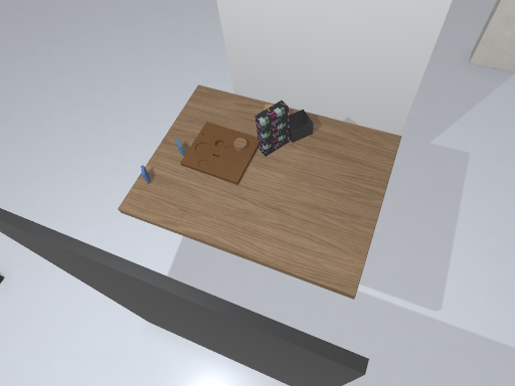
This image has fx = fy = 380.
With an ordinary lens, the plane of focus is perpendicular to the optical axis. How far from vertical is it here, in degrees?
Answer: 60 degrees
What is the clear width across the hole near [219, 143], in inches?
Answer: 1.2 inches
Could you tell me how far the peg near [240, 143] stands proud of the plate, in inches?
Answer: 0.6 inches
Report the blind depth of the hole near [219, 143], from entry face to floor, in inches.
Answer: 0.5 inches
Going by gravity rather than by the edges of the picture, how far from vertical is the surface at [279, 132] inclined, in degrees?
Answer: 0 degrees
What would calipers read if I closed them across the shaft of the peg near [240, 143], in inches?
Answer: 1.7 inches
